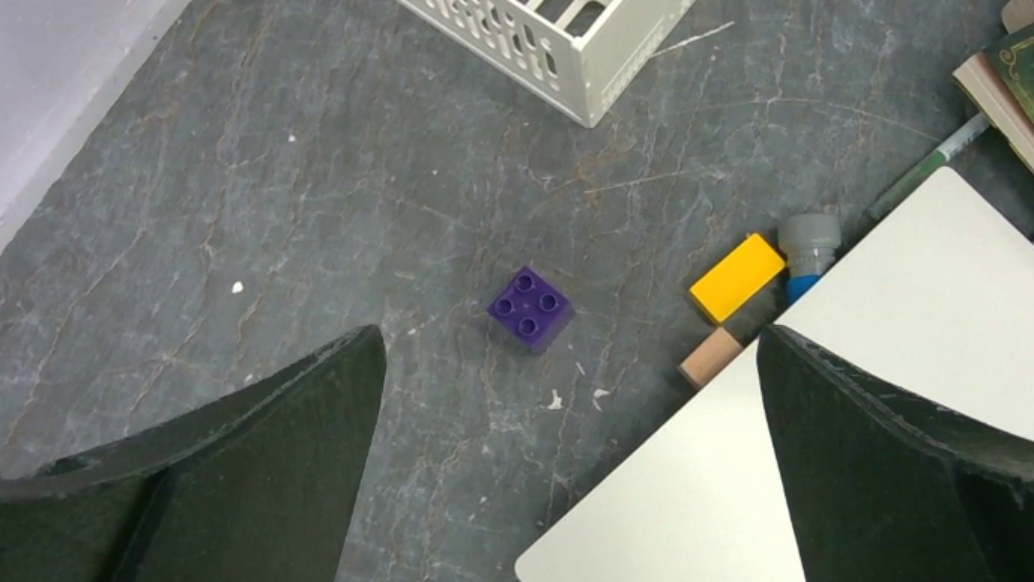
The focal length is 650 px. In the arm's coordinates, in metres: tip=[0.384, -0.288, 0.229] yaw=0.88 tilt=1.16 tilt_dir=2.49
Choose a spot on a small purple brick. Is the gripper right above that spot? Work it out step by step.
Small purple brick: at (529, 309)
Going straight down, the gripper lands at: (614, 402)
Gap right in the image ≈ -0.041 m
Gap up in the image ≈ 0.044 m
Image right, in the arm's axes = (cos(yaw), sin(yaw)) = (cos(0.88), sin(0.88)) = (0.637, 0.771)
Image up, in the arm's axes = (-sin(yaw), cos(yaw)) = (-0.771, 0.637)
Move = gap right × image right + gap up × image up = -0.041 × (0.637, 0.771) + 0.044 × (-0.771, 0.637) = (-0.060, -0.004) m
Goal = tip + move = (0.384, -0.288) + (-0.060, -0.004) = (0.324, -0.292) m
Distance to move = √((-0.060)² + (-0.004)²) = 0.060 m
Lined up (within 0.02 m)? 0.060 ≥ 0.02, so no
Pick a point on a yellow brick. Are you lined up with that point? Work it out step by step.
Yellow brick: at (752, 263)
Going straight down, the gripper lands at: (614, 402)
Gap right in the image ≈ 0.078 m
Gap up in the image ≈ 0.071 m
Image right, in the arm's axes = (cos(yaw), sin(yaw)) = (cos(0.88), sin(0.88)) = (0.637, 0.771)
Image up, in the arm's axes = (-sin(yaw), cos(yaw)) = (-0.771, 0.637)
Move = gap right × image right + gap up × image up = 0.078 × (0.637, 0.771) + 0.071 × (-0.771, 0.637) = (-0.005, 0.105) m
Goal = tip + move = (0.384, -0.288) + (-0.005, 0.105) = (0.379, -0.183) m
Distance to move = √((-0.005)² + 0.105²) = 0.105 m
Lined up (within 0.02 m)? 0.105 ≥ 0.02, so no
